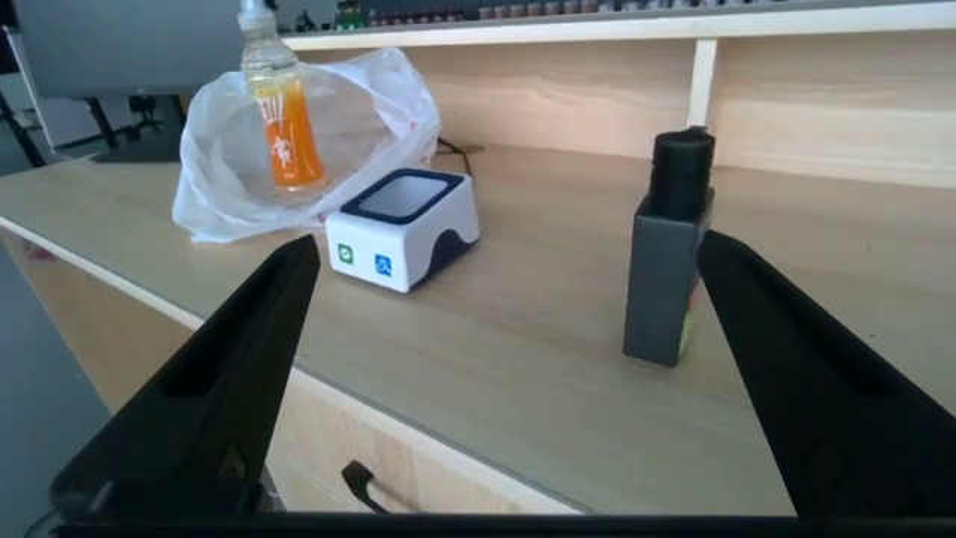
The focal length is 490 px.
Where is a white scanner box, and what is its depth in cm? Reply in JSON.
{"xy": [402, 229], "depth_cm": 39.5}
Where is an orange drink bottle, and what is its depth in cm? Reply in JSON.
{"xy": [278, 112], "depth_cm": 61.2}
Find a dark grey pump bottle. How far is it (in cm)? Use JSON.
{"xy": [669, 247], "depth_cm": 26.9}
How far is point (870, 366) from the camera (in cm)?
7.8
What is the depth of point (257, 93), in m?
0.601
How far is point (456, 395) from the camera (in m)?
0.322
